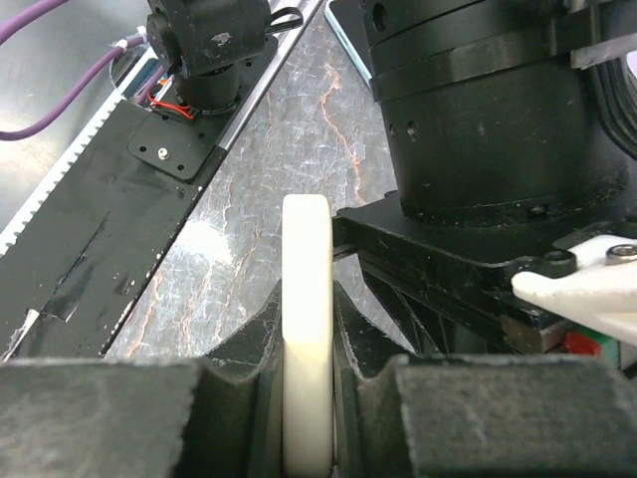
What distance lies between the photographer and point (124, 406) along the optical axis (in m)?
0.032

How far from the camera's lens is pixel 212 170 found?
0.385 m

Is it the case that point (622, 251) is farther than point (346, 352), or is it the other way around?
point (346, 352)

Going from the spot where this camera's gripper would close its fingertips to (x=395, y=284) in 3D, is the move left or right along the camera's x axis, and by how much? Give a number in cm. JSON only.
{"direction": "right", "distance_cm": 2.7}

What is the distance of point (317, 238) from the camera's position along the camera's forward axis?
96mm

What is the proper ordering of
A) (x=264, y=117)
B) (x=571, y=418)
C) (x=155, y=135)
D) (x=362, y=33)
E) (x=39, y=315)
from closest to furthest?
(x=571, y=418)
(x=39, y=315)
(x=155, y=135)
(x=264, y=117)
(x=362, y=33)

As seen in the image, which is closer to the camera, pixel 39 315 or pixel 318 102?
pixel 39 315

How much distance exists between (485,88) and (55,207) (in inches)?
14.96

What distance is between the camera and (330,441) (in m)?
0.089

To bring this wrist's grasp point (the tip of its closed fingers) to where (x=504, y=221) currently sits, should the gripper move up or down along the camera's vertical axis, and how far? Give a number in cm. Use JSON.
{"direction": "up", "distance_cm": 2.5}

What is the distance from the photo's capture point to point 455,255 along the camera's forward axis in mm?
81

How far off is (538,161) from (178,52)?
286mm

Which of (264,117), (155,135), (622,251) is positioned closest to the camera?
(622,251)

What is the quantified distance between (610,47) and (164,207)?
352 mm

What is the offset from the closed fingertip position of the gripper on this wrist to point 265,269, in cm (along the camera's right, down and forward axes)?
(-4.7, 0.7, 21.8)

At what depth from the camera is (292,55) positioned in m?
0.443

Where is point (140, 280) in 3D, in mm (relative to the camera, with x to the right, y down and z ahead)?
(-156, 36, 344)

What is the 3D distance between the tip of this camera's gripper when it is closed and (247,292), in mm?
220

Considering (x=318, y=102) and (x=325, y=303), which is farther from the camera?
(x=318, y=102)

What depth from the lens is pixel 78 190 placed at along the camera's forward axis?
35.4 centimetres

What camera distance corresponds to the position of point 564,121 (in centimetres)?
8.0

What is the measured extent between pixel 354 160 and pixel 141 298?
0.249 meters

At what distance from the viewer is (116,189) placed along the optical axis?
36.1 cm

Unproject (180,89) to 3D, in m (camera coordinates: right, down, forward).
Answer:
(-0.128, -0.142, 0.365)

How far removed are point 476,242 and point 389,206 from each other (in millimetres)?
43

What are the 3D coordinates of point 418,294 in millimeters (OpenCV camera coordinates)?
(29, 15, 110)
